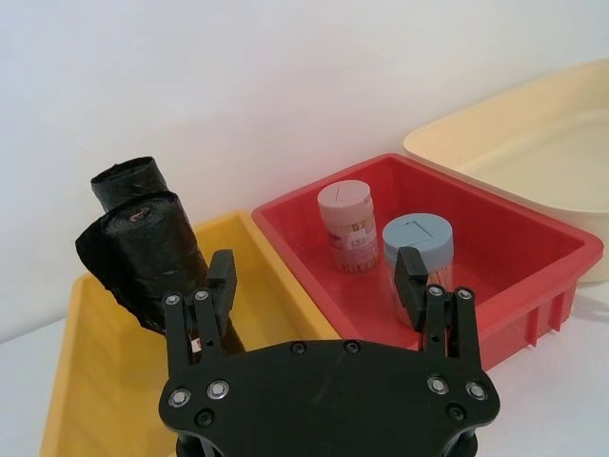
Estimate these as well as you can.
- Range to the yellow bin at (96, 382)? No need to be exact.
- roughly 12 inches
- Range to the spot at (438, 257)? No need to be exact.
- roughly 11 inches
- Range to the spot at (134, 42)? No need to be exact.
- roughly 13 inches
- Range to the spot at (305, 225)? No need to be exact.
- roughly 17 inches
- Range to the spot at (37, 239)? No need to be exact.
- roughly 16 inches
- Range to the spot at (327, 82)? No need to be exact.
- roughly 17 inches
